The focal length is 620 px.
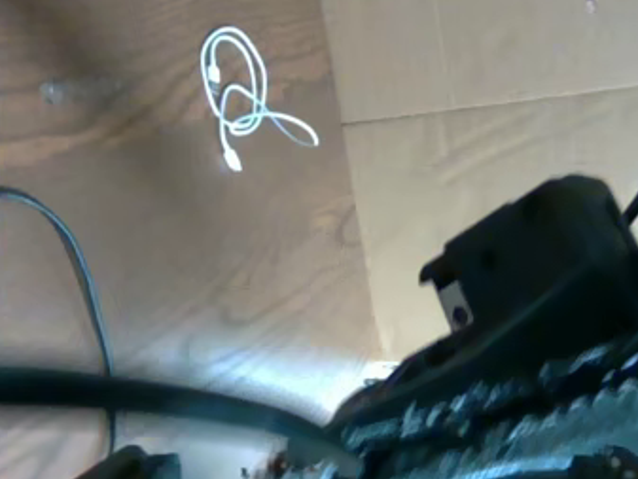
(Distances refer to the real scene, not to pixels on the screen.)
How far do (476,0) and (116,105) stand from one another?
533 mm

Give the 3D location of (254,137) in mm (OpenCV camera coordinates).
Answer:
(-70, -114, 706)

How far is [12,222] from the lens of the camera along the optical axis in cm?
41.5

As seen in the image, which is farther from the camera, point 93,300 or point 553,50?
point 553,50

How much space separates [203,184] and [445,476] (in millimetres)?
527

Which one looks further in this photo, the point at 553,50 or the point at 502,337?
the point at 553,50

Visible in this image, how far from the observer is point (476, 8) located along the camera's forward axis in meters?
0.83

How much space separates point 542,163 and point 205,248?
0.51 metres

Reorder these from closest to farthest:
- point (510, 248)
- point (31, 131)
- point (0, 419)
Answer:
1. point (510, 248)
2. point (0, 419)
3. point (31, 131)

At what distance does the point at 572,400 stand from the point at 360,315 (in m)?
0.86

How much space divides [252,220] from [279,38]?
9.55 inches

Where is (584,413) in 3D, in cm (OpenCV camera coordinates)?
(5.4, 3.5, 11.9)

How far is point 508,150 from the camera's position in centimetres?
87.4

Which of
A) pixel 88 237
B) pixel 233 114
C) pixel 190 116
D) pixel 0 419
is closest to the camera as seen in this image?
pixel 0 419

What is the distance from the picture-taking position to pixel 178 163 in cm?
57.7

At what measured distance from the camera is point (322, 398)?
0.83 meters

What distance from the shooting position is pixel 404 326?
102.1 cm

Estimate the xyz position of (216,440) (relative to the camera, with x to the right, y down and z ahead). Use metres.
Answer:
(-0.098, 0.196, 0.603)

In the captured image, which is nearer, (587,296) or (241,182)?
(587,296)

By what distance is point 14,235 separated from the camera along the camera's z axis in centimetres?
41.5

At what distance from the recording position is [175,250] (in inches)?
22.17

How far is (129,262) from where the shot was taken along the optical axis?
20.06 inches

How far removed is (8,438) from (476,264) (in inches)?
13.83
